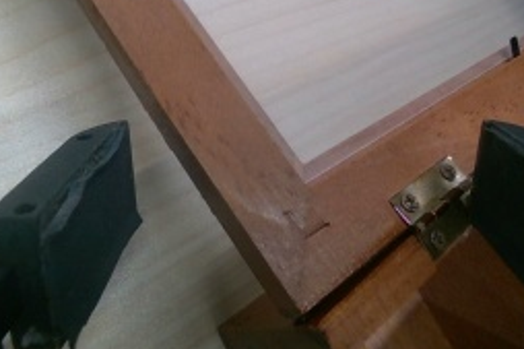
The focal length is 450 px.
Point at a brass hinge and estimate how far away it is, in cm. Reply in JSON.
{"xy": [428, 203], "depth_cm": 8.9}
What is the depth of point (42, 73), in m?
0.12
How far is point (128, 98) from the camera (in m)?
0.13
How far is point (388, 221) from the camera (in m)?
0.10
